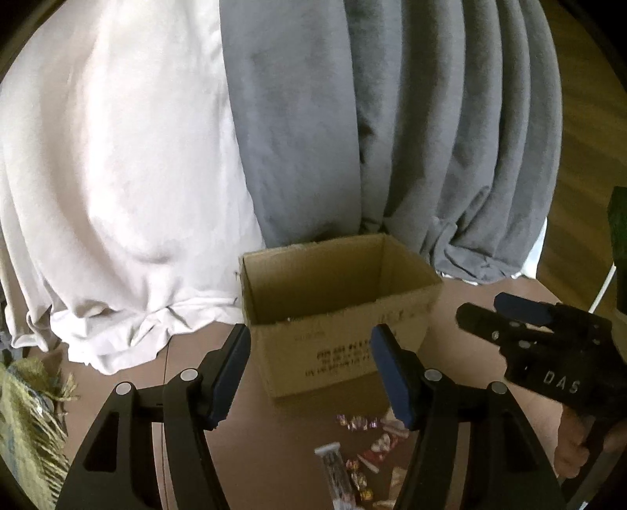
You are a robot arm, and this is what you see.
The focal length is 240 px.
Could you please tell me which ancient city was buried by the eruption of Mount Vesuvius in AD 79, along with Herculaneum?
The Roman city of Pompeii was buried by that eruption.
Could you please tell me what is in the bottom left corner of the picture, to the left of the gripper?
It is a yellowish-green patterned fabric with a fringed edge.
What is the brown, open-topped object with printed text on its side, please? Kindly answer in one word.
Box
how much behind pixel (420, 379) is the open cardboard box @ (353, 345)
19 cm
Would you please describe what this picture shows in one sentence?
Black gripper jaws reach over a brown surface holding an open cardboard box and some wrapped sweets, with white and grey fabric draped behind and a hand near another black gripper on the right.
